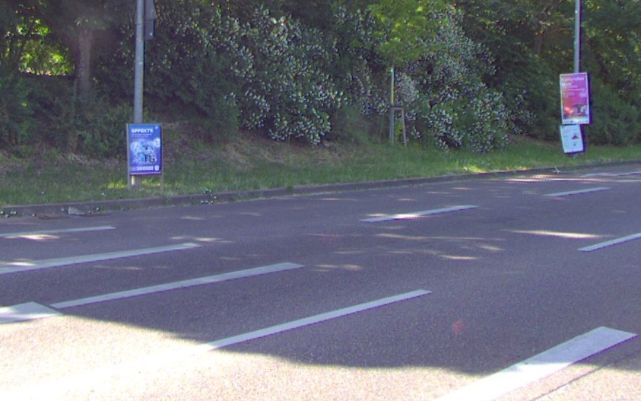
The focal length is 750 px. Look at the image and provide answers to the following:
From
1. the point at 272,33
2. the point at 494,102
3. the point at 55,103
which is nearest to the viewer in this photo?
the point at 55,103

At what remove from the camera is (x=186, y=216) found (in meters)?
11.1

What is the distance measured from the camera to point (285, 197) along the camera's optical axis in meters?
14.1

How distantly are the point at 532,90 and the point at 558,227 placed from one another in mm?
21344

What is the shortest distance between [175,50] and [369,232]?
10.6 m

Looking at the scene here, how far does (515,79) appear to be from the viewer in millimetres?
31775

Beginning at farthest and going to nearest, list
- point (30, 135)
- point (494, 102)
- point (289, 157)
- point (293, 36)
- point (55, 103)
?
point (494, 102) > point (293, 36) > point (289, 157) > point (55, 103) > point (30, 135)

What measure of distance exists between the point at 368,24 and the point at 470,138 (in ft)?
16.7

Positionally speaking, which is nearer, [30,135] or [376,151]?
[30,135]

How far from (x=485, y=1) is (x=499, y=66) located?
289 cm

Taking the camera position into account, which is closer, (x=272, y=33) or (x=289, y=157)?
(x=289, y=157)

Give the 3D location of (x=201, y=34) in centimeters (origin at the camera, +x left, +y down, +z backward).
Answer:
(306, -416, -1948)

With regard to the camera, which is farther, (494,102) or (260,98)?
(494,102)

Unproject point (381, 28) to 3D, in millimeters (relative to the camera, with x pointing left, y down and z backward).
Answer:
(-1817, -5028, -23539)

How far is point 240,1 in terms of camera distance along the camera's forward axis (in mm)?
22242

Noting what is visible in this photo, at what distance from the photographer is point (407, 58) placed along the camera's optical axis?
27.0m

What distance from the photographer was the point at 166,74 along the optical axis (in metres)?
19.1

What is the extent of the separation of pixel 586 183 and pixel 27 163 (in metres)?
12.2

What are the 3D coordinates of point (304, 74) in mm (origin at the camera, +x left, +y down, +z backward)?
(446, -3506, -22119)

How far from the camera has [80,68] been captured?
15.8m

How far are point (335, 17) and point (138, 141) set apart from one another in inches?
545

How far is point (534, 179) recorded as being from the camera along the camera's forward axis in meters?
19.7

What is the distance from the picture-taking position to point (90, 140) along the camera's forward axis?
15.1m
